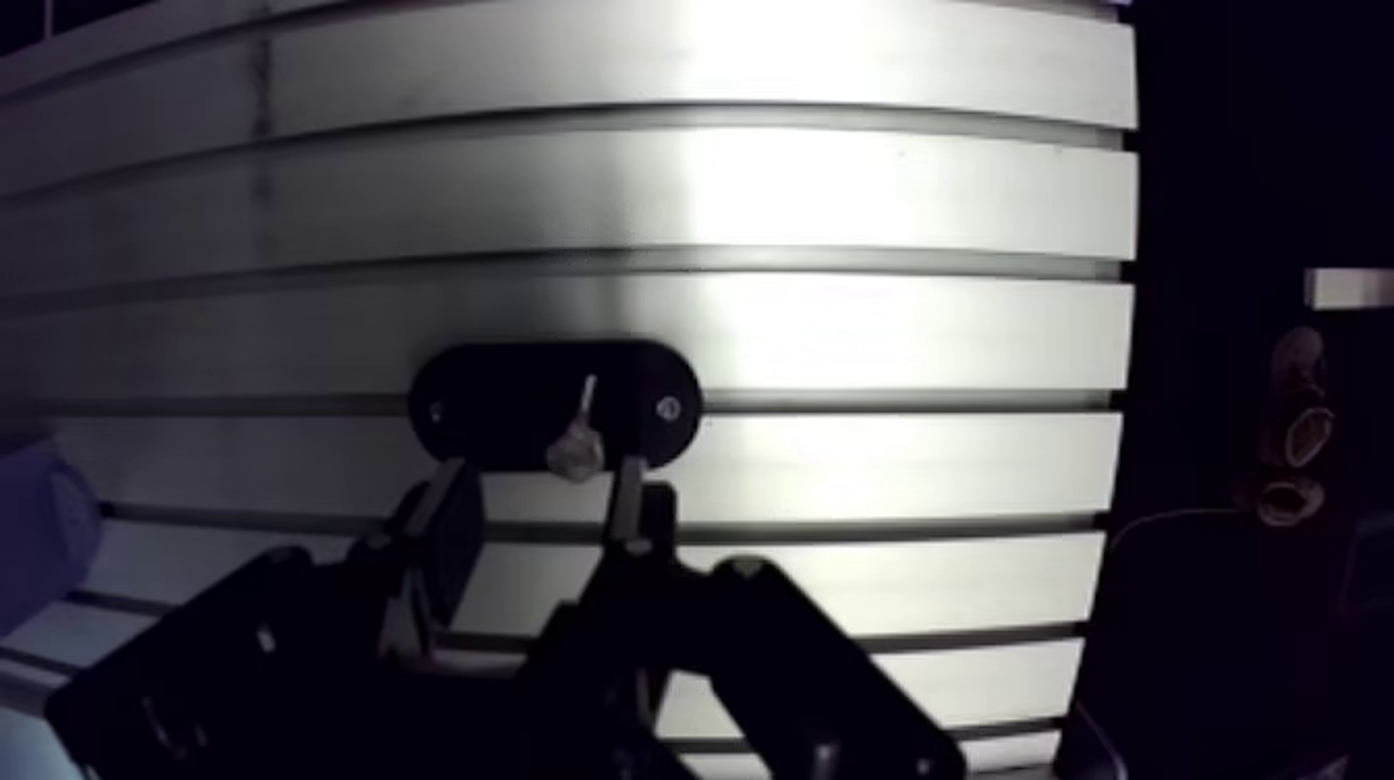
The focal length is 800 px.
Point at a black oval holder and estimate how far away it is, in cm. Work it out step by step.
Position in the image: (496, 391)
Endpoints: (409, 405), (702, 405)
Apparent size = 702 - 409 = 293 px
Real size ~ 10.4 cm
Distance = focal length * real size / apparent size = 800 * 10.4 / 293 = 28.4 cm
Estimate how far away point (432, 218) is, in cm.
26.5
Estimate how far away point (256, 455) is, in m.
0.289
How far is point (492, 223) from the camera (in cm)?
26.5
